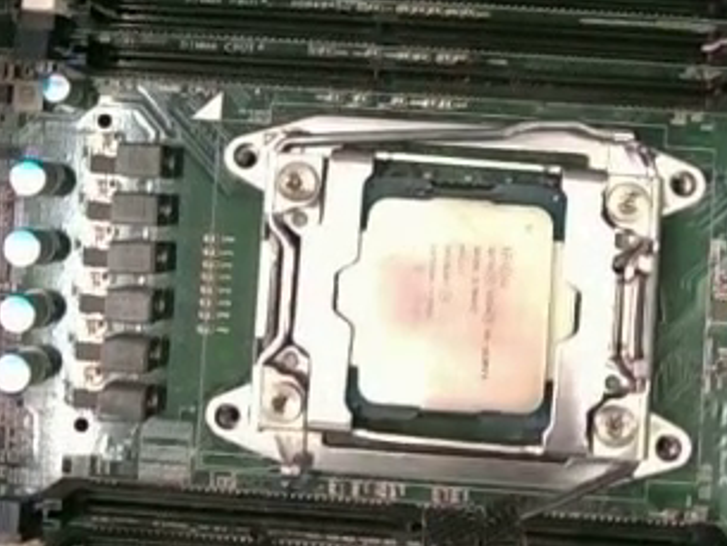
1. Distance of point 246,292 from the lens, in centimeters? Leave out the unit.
20.7
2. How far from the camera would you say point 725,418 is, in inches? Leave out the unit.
7.9
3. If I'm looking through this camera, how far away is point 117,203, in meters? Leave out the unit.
0.202
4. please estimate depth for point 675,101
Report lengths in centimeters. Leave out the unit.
19.3
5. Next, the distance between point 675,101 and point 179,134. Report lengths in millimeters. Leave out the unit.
106
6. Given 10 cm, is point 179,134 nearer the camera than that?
no
